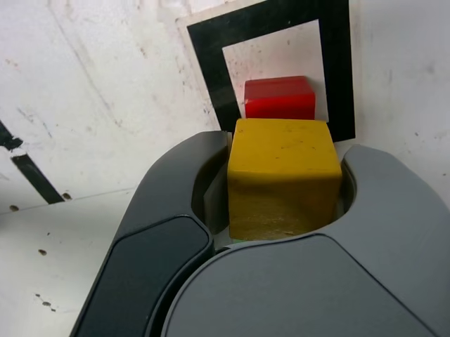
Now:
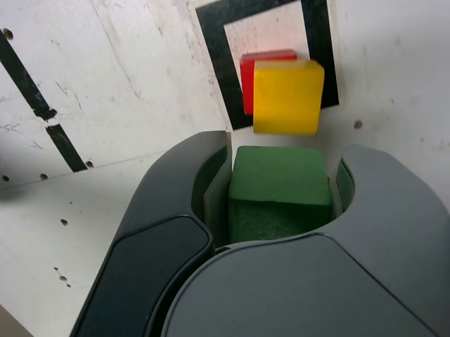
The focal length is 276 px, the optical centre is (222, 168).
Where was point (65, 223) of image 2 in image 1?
[44, 253]
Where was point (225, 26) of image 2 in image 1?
[224, 48]
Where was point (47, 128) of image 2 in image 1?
[13, 159]
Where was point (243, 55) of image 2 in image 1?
[246, 82]
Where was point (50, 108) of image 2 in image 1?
[14, 137]
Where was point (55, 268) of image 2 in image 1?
[37, 295]
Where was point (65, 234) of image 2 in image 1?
[45, 263]
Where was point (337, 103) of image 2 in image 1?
[352, 137]
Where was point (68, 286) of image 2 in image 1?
[53, 310]
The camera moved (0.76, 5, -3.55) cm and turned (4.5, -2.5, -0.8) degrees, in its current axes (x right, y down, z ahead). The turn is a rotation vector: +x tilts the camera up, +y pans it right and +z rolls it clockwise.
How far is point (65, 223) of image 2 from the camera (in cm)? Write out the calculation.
Match in image 1: (44, 253)
Lens distortion: small
With the camera's turn undone = (44, 253) rotated by (-4.5, 2.5, 0.8) degrees = (55, 272)
Parallax in y = 272 - 223 = 49 px
Pixels from centre = 272 - 168 = 104 px
Depth = (focal length × move down - pixels from centre × move ahead) / parallax = (276 × 5 - 104 × (-3.55)) / 49 = (1380 - (-369.2)) / 49 = 1749.2 / 49 = 35.7 cm
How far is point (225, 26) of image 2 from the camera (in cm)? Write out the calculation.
Match in image 1: (224, 48)
Lens distortion: small
With the camera's turn undone = (224, 48) rotated by (-4.5, 2.5, 0.8) degrees = (237, 73)
Parallax in y = 73 - 26 = 47 px
Pixels from centre = 73 - 168 = -95 px
Depth = (focal length × move down - pixels from centre × move ahead) / parallax = (276 × 5 - (-95) × (-3.55)) / 47 = (1380 - 337.25) / 47 = 1042.75 / 47 = 22.2 cm
